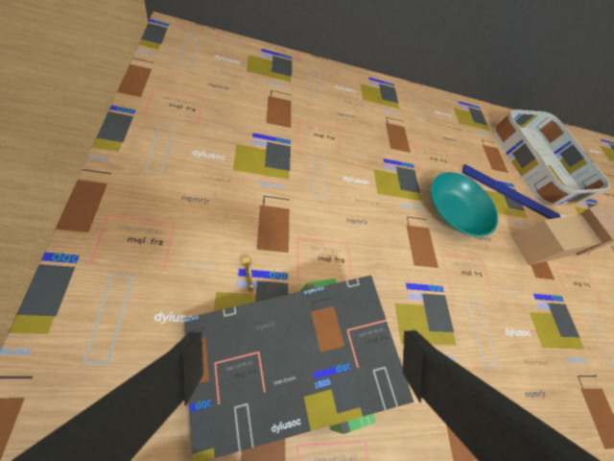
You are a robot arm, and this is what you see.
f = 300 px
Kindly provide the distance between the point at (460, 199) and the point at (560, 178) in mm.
284 mm

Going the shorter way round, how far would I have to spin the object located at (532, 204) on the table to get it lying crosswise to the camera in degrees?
23 deg

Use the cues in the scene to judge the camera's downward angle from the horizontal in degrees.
57 deg

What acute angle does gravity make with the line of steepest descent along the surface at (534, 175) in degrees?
0 deg

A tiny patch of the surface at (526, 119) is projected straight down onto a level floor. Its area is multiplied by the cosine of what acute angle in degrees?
90 deg

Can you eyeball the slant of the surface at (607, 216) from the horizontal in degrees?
29 deg

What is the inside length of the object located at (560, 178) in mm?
188 mm

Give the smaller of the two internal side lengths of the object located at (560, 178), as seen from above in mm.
138 mm

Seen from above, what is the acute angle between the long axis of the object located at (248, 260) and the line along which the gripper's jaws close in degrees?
77 deg

